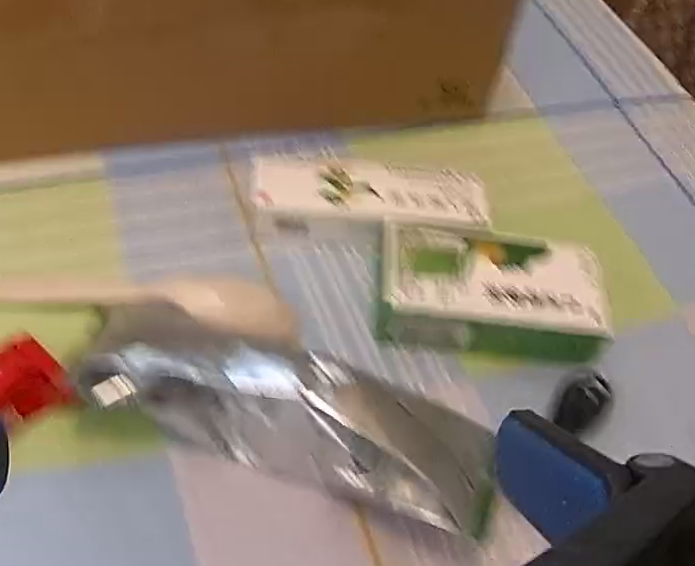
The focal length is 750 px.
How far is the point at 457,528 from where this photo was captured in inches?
10.38

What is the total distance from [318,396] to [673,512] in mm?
194

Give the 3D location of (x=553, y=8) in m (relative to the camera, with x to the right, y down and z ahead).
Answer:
(0.181, -0.230, 0.597)

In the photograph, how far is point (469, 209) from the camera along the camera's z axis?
39.7 cm

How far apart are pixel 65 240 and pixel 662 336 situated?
33.1cm

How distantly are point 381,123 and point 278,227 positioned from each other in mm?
116

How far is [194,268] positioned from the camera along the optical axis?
375 mm

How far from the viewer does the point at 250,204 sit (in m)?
0.408

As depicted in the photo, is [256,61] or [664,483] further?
[256,61]

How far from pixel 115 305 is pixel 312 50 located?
0.563 feet

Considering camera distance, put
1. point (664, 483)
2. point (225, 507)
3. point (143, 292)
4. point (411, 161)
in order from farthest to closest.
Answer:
point (411, 161), point (143, 292), point (225, 507), point (664, 483)

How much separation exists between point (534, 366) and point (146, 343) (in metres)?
0.196

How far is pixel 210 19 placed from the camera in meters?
0.353

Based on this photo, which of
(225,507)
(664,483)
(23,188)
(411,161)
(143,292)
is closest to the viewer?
(664,483)

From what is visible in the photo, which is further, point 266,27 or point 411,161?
point 411,161

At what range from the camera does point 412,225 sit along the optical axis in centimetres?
37.8

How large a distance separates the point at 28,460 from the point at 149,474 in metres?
0.053

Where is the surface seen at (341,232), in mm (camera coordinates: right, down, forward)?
(-3, -27, 393)

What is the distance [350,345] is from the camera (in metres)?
0.363

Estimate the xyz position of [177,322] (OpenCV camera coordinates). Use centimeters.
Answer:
(-7.2, 1.7, 31.5)

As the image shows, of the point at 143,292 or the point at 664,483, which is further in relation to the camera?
the point at 143,292

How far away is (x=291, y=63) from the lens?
396 millimetres

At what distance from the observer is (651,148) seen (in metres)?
0.506
